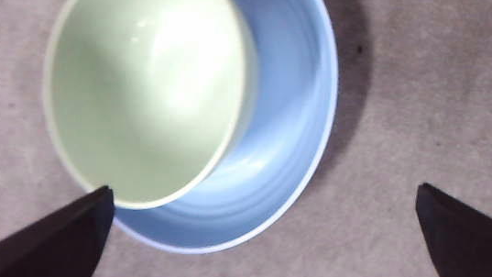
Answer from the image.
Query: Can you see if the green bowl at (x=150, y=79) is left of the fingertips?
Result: yes
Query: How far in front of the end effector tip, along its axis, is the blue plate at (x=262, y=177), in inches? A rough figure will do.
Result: 4 inches
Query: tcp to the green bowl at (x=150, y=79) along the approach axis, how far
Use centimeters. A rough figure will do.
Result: 17 centimeters
